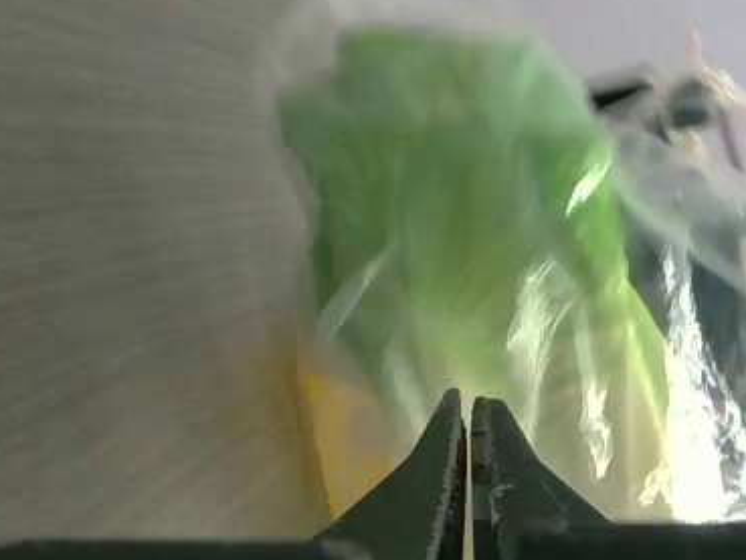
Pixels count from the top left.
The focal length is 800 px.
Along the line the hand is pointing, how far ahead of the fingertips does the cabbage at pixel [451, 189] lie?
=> 7.4 cm
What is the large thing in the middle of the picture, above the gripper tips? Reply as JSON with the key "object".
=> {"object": "leafy green vegetable in a clear plastic bag"}
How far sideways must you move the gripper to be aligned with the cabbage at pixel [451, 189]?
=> Left: 0.7 cm
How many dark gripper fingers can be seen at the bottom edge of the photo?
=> There are two dark gripper fingers.
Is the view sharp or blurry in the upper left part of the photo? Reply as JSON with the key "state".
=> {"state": "blurry"}
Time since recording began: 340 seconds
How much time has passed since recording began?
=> 340 seconds
